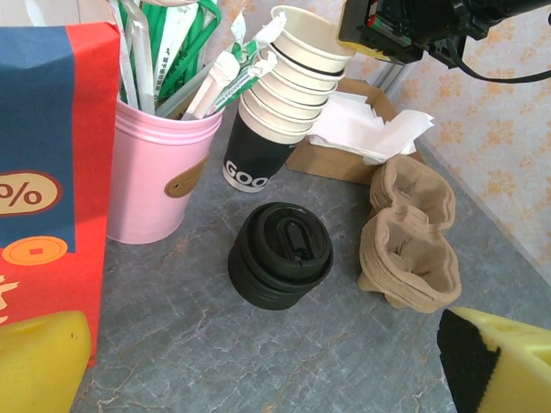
**Question:** For a robot that picked up the brown pulp cup carrier at <408, 258>, which way would it carry it to reach the pink cup at <161, 154>, left or right in the frame?
**Answer:** Left.

**Question:** The pink cup at <161, 154> remains still. In the picture, must the brown pulp cup carrier at <408, 258> travel down or up to get to it?
**Answer:** Up.

**Question:** Tell me: is the pink cup at <161, 154> closer to or farther from the camera than the brown pulp cup carrier at <408, 258>?
**Answer:** Closer.

